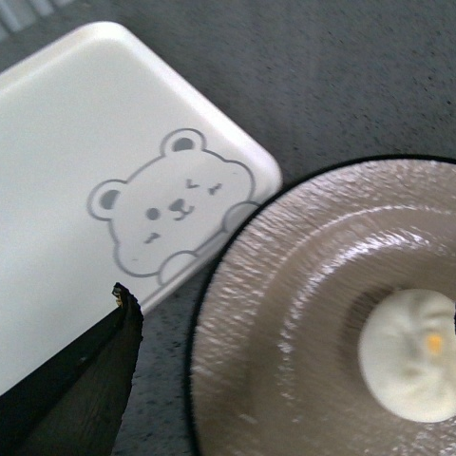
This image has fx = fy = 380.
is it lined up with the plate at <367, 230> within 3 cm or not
no

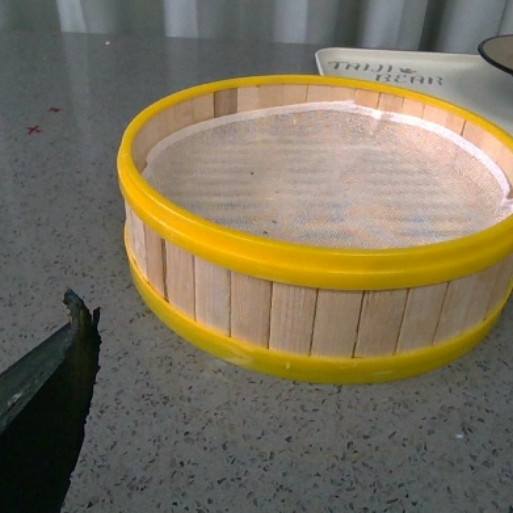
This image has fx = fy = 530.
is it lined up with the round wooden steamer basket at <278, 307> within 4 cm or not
no

